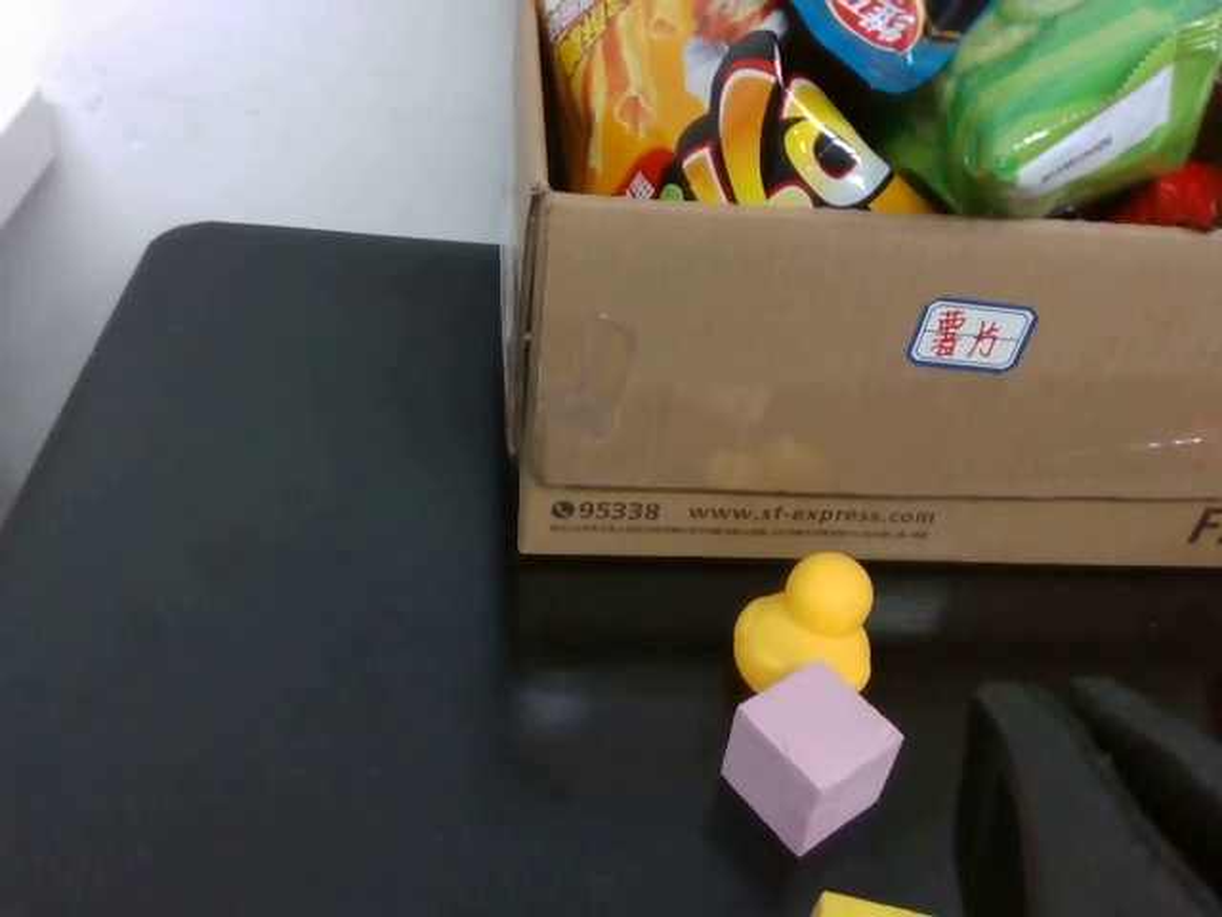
the pink block at (x=812, y=753) est. width (m): 0.049
point-to-point distance the yellow rubber duck at (x=804, y=625)–the pink block at (x=812, y=753) (m): 0.059
the pink block at (x=812, y=753) camera distance (m): 0.345
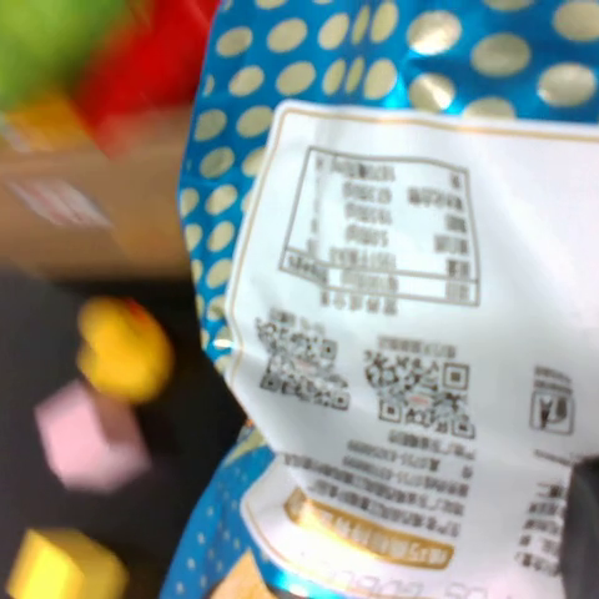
the pink cube at (x=92, y=439) est. width (m): 0.055
point-to-point distance the packet at (x=560, y=302)–the yellow rubber duck at (x=125, y=358) (m): 0.363
the pink cube at (x=92, y=439) camera distance (m): 0.437
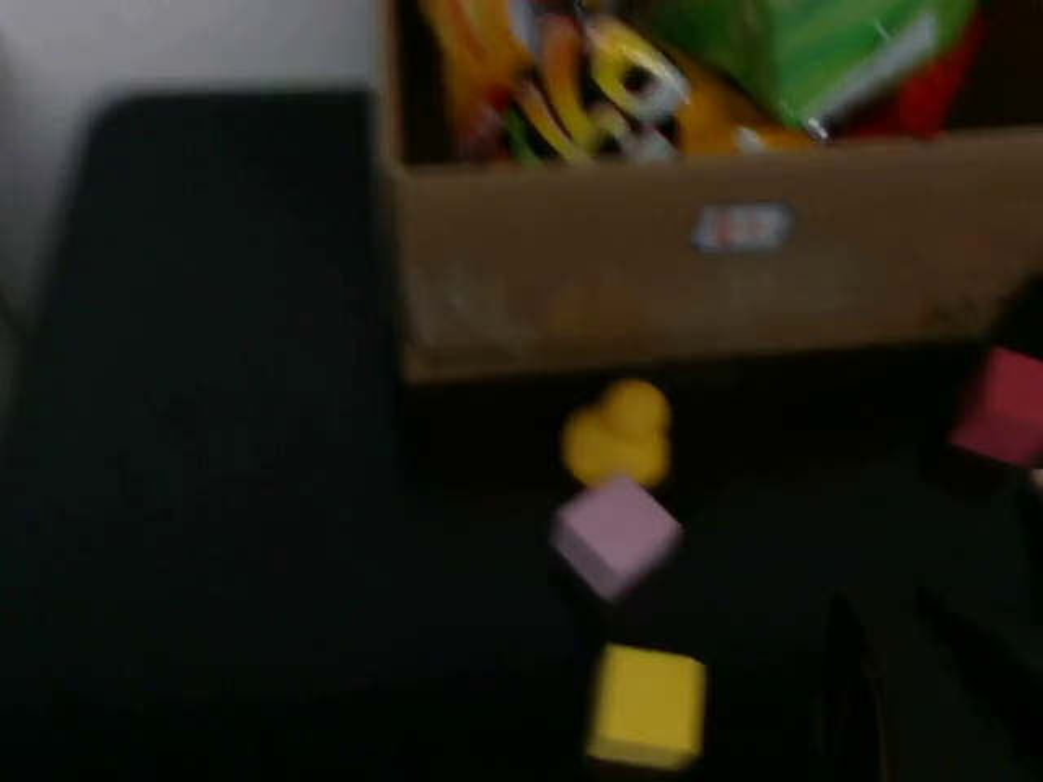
point-to-point distance the pink cube at (x=613, y=533)–the yellow cube at (x=649, y=709) (m): 0.074
the yellow cube at (x=649, y=709) camera distance (m): 0.379
